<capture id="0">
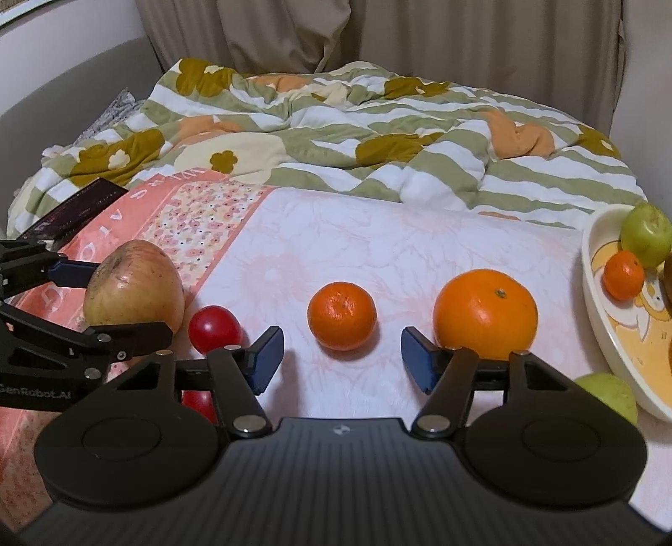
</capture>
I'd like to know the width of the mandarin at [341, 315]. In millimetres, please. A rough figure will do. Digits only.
36

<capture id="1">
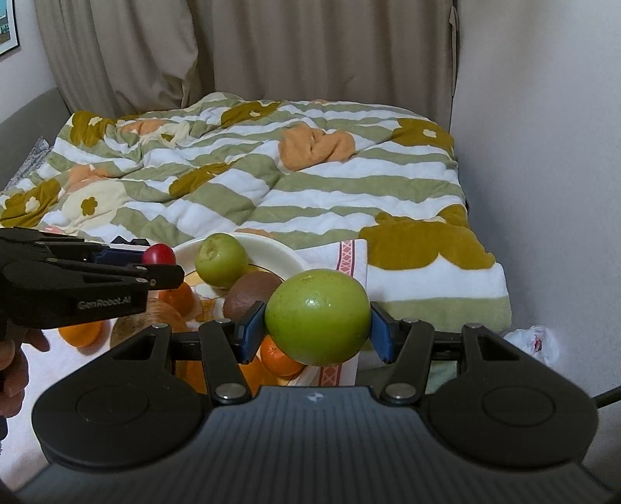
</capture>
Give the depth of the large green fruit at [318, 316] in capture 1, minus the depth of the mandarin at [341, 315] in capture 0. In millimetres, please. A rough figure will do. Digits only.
-42

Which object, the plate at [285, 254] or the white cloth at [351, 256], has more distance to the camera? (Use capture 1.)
white cloth

